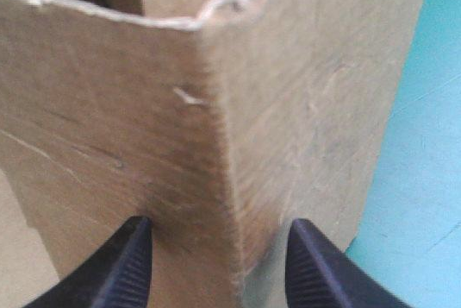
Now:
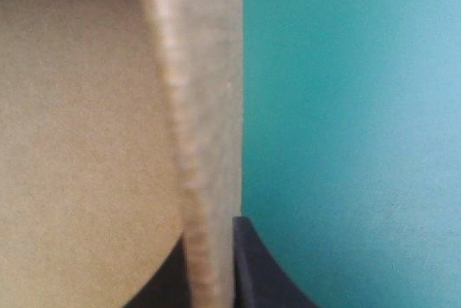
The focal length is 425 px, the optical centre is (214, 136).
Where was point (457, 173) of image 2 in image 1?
out of view
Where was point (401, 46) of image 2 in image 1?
out of view
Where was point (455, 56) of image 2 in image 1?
out of view
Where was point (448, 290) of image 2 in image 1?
out of view
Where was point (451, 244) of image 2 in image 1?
out of view
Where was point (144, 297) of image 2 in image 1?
on the gripper
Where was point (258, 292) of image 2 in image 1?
on the gripper
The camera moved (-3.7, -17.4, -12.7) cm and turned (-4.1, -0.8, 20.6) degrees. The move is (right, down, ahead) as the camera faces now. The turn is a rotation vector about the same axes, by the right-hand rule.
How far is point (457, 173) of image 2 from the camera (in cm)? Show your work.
Match in image 1: out of view, so can't triangulate
Depth ≈ 38.3 cm
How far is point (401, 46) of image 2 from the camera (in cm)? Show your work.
Match in image 1: out of view, so can't triangulate
Depth ≈ 45.9 cm
